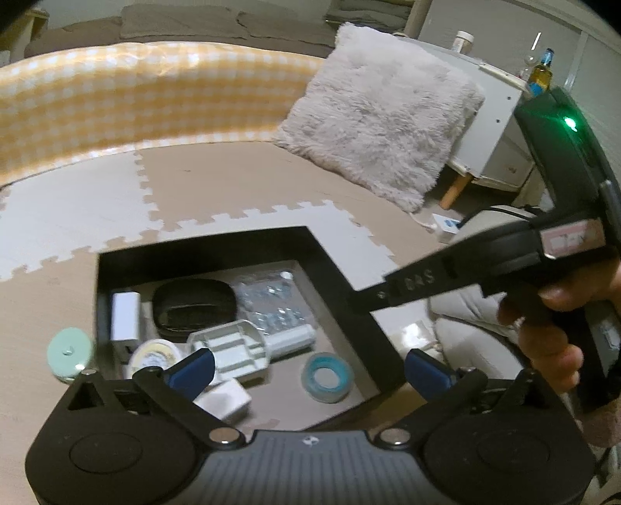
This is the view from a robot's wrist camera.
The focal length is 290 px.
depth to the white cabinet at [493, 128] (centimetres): 46
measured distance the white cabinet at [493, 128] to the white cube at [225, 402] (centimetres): 67
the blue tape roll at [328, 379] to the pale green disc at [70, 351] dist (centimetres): 23
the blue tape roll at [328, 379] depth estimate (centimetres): 24
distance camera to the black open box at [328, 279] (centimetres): 26
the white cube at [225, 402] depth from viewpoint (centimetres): 18
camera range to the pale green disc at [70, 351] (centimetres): 18
